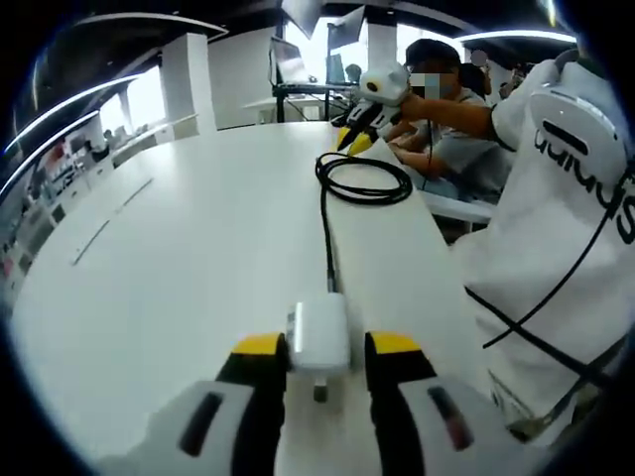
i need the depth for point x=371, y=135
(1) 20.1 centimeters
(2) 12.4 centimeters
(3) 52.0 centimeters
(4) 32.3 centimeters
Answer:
4
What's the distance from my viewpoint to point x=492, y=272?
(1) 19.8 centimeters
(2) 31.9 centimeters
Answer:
1
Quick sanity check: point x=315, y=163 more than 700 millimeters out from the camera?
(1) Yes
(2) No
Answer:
2
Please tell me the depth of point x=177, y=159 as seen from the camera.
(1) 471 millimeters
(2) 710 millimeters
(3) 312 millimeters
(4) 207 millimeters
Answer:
1
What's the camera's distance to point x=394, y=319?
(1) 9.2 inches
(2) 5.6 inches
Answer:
2
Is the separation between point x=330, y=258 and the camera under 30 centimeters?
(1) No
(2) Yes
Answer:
2
